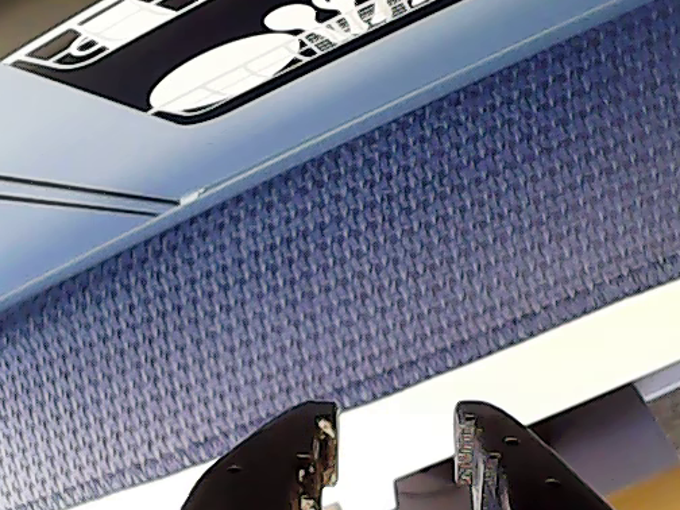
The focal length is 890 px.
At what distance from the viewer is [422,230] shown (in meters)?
0.24

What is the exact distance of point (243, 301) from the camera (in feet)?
0.84

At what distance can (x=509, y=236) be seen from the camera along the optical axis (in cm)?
24.1

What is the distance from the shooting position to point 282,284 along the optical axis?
0.832ft

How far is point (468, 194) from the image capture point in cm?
24.2

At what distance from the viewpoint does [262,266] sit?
0.25m

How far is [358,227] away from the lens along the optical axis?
0.25 m

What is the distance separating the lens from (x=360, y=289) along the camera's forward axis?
0.25m
